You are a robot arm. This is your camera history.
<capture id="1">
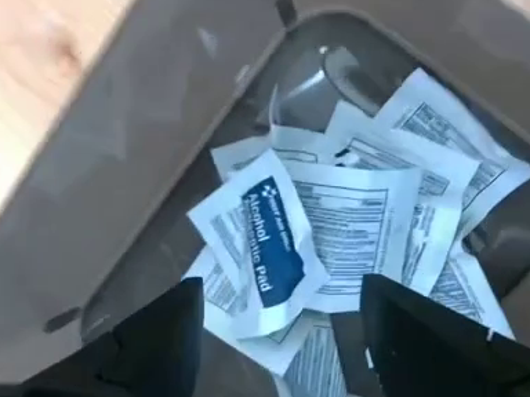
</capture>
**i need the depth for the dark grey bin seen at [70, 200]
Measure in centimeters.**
17.9 centimetres

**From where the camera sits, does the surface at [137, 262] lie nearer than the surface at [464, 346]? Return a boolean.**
False

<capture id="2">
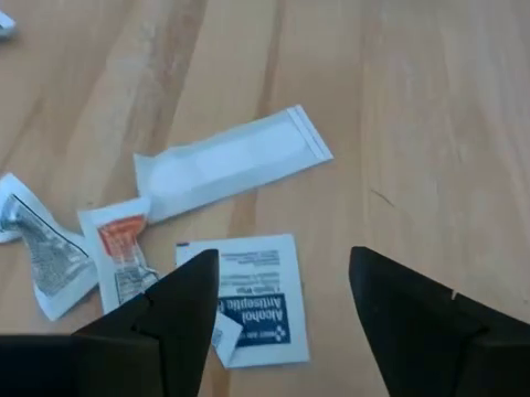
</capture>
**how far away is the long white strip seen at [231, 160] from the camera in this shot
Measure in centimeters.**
16.7 centimetres

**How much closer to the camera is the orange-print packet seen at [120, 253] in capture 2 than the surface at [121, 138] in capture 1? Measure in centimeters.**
3.4 centimetres

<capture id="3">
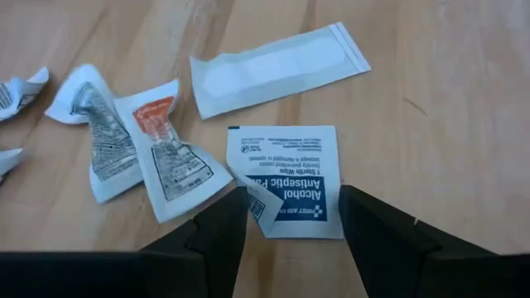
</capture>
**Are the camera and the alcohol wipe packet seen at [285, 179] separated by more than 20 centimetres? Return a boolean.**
False

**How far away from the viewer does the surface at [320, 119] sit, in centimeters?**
12.6 centimetres

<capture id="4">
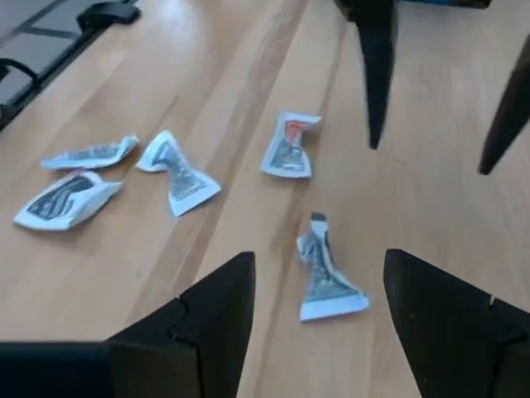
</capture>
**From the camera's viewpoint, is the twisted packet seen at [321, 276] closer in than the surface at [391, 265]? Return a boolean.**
False

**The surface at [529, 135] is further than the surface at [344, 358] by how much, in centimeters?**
8.4 centimetres

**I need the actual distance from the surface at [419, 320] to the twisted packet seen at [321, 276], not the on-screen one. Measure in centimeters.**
11.3 centimetres

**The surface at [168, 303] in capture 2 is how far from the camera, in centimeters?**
6.8 centimetres

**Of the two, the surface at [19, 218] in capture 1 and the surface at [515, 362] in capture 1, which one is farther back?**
The surface at [19, 218] in capture 1

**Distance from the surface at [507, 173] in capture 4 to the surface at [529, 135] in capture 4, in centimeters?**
4.7 centimetres

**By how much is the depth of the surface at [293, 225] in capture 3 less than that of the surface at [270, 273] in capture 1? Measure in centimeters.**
5.2 centimetres

